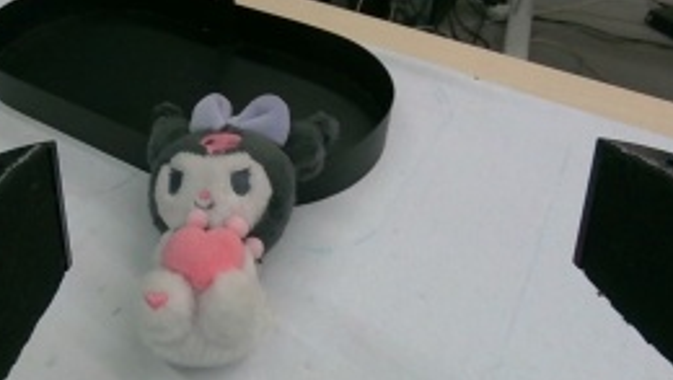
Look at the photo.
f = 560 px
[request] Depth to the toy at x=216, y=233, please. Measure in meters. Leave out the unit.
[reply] 0.210
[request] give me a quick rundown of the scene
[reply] A plush character with a dark hood, a lavender bow and a pink heart is on a white surface between two black gripper jaws. Behind it is a black tray with rounded ends. Some cables and a grey floor are visible past the light wood edge at the top right.
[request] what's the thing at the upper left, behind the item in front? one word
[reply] Tray
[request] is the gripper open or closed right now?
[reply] Open, jaws wide apart
